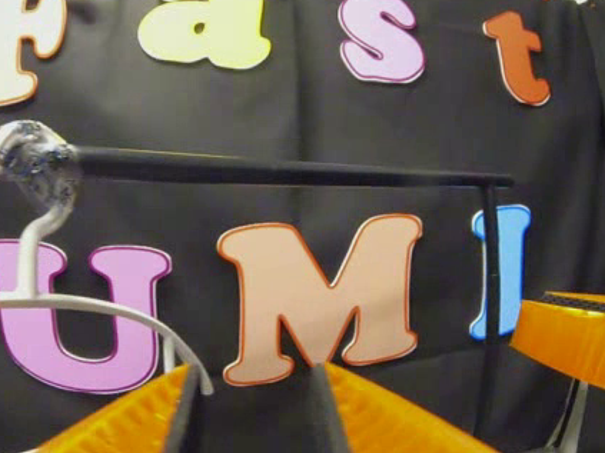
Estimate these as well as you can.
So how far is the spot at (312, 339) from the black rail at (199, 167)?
50.9 cm
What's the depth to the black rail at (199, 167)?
23.3 cm
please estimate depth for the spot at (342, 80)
73.6 cm
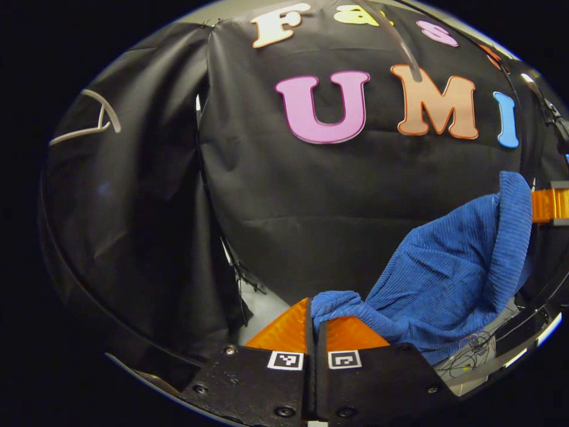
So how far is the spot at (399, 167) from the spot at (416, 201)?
15.1 cm
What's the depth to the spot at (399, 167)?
50.5 cm
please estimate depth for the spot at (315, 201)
63.5 cm
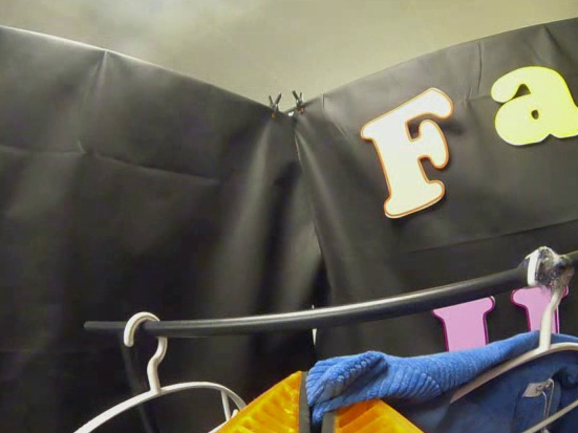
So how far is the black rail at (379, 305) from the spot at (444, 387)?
9.6 cm
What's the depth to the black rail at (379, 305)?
22.0 cm
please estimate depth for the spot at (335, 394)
11.3 cm
